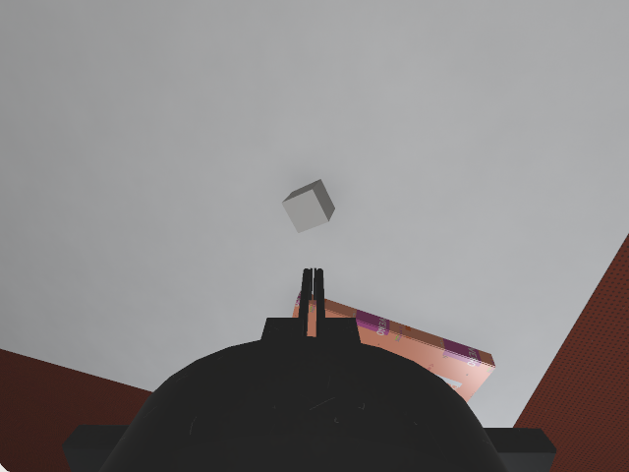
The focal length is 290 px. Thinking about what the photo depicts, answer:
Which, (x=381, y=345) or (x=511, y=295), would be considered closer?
(x=511, y=295)

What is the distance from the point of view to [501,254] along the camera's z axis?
0.813 ft

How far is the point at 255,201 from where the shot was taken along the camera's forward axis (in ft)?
0.931

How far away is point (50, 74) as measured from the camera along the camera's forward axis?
10.86 inches

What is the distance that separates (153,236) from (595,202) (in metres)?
0.420

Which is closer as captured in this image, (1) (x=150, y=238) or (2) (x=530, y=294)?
(2) (x=530, y=294)

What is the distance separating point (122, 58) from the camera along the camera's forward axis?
25.2 centimetres

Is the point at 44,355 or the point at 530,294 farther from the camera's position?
the point at 44,355

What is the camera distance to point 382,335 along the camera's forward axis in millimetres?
300

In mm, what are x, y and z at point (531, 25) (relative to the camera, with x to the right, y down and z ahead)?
(136, -132, 179)

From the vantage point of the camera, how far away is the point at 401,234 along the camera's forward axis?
0.860 ft

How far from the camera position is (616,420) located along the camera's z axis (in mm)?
1139

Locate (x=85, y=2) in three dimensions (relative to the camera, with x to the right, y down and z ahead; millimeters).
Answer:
(-191, -195, 238)

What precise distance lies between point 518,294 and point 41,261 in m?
0.601

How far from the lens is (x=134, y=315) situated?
1.371ft

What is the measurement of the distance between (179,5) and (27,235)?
384mm

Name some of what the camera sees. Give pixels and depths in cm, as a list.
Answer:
- block (309,206): 23.8 cm

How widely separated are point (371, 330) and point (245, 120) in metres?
0.239
